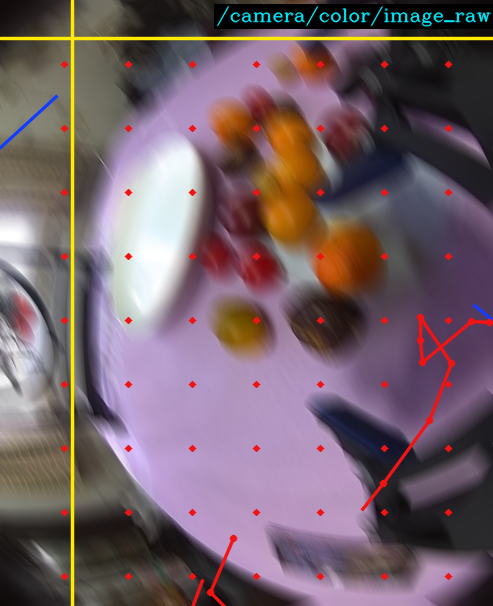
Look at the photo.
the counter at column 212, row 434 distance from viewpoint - 21.3 cm
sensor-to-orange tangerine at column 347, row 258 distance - 11.3 cm
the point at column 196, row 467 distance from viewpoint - 22.8 cm
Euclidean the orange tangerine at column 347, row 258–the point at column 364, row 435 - 8.6 cm
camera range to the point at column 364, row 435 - 7.1 cm
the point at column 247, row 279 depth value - 16.3 cm
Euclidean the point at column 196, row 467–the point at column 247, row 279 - 23.2 cm
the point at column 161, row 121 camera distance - 32.8 cm
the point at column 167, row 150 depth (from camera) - 25.3 cm
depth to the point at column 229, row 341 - 16.3 cm
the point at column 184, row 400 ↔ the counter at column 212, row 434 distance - 5.4 cm
